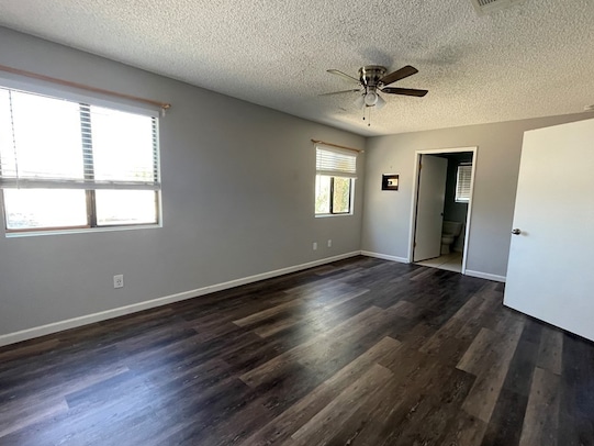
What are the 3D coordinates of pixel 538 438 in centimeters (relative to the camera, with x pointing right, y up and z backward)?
(134, -120, -149)

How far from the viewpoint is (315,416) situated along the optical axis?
66.4 inches

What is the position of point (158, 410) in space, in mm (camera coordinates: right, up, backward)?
(-816, -1119, -1764)

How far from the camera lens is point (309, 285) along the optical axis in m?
4.06

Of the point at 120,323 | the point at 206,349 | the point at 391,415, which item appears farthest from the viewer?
the point at 120,323

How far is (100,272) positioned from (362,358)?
255 centimetres

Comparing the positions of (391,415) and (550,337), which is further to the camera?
(550,337)

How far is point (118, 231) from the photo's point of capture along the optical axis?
117 inches

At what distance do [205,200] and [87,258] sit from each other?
1.28 m

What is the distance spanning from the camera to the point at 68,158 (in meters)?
2.67

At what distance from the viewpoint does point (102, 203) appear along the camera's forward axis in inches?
115

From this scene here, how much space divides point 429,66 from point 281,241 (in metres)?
2.94

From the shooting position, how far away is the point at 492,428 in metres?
1.56

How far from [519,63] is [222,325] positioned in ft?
11.5

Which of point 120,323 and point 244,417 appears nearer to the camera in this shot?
point 244,417

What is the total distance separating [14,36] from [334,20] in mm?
2419

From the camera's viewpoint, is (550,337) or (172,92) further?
(172,92)

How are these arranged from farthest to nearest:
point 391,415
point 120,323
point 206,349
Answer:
point 120,323, point 206,349, point 391,415

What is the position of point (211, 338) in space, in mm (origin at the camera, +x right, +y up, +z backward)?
(-742, -1025, -2587)

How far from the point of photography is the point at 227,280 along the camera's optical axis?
3880mm

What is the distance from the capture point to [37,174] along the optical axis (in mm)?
2541

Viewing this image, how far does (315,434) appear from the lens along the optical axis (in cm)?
156

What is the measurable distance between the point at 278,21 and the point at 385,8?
71cm
